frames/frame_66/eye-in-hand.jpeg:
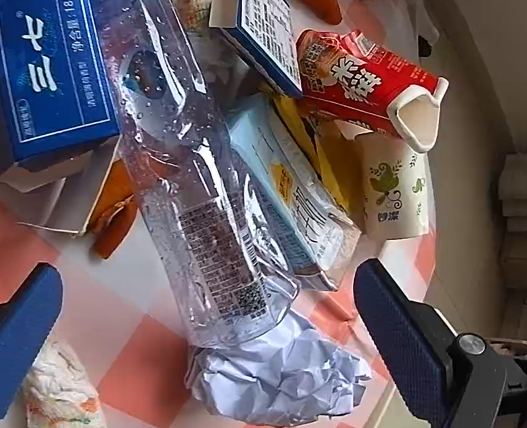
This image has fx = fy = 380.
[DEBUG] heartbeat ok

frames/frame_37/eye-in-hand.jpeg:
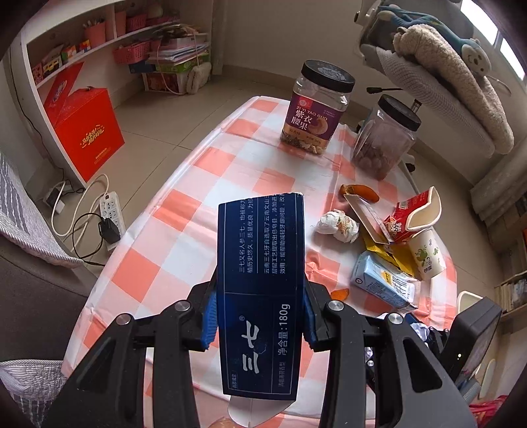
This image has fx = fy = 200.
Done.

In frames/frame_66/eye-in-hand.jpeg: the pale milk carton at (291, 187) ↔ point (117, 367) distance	0.140 m
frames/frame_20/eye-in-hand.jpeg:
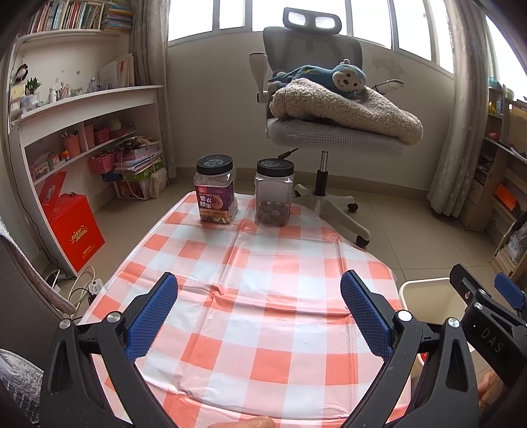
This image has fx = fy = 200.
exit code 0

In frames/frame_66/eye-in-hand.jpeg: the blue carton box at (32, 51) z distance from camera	0.101 m
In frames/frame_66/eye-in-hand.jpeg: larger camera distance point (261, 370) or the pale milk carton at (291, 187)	the pale milk carton at (291, 187)
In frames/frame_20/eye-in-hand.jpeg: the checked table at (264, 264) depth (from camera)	0.428 m
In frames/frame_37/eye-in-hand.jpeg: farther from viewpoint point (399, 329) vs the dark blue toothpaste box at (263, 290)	the dark blue toothpaste box at (263, 290)
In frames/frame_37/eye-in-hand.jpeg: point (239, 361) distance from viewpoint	0.085 m
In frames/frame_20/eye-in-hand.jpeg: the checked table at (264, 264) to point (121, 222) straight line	1.033 m
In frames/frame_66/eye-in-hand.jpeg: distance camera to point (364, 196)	0.290 m
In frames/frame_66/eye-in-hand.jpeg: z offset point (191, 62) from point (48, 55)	0.053 m
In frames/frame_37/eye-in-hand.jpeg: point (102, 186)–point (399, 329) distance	0.841 m
